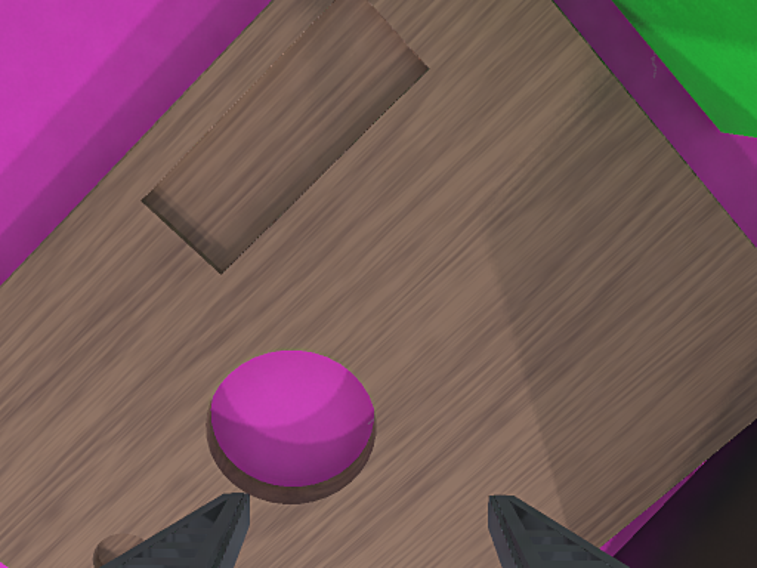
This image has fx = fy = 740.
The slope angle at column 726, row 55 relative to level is 90°.
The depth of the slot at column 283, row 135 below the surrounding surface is 0.003 meters.
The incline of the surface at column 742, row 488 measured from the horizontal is 90°.
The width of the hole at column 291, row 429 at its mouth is 0.043 meters.
